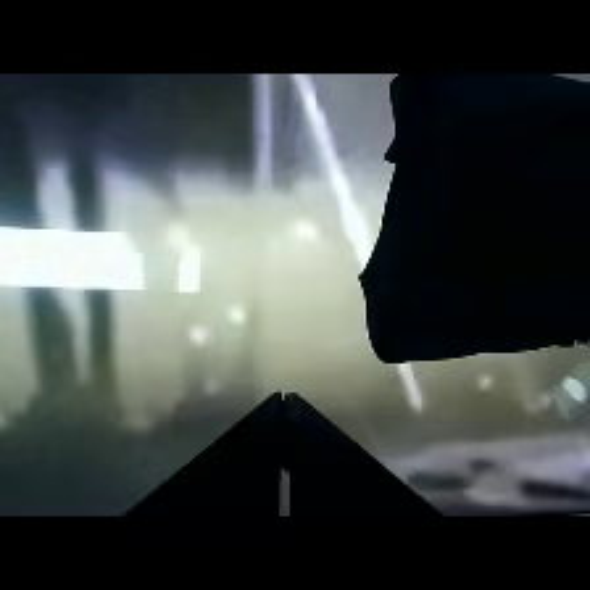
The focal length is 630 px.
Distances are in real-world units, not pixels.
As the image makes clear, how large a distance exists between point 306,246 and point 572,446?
0.901ft

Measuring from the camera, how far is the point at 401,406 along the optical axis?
0.476m

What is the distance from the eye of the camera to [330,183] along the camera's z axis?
42.3 centimetres

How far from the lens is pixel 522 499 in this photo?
0.511 metres

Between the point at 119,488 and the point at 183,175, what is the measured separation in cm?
22.5

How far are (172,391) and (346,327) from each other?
130 millimetres

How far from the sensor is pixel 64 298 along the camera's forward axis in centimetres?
41.2

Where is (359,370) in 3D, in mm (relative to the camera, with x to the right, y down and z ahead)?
(62, 47, 463)

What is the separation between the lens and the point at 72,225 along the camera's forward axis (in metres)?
0.400

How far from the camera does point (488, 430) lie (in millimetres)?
493

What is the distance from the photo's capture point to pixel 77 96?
1.246 ft

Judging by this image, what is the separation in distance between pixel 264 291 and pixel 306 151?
0.097 m

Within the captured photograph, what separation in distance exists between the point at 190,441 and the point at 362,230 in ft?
0.628

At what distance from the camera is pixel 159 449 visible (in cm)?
44.9

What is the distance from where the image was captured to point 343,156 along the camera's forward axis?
42.0 centimetres

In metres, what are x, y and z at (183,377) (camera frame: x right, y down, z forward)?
(-0.064, 0.051, 0.440)

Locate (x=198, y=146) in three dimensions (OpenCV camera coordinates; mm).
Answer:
(-48, -101, 400)

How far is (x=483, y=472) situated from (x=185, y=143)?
13.33 inches
